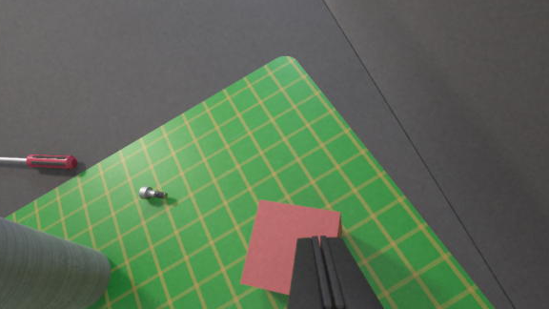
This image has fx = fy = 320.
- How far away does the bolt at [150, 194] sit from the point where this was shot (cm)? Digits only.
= 27.3
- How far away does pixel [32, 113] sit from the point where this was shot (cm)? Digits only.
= 36.1
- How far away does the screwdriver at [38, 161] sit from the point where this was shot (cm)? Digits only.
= 31.1
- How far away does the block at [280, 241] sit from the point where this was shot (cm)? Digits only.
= 19.0
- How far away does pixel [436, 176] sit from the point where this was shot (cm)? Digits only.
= 60.3
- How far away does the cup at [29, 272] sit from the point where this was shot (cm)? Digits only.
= 18.7
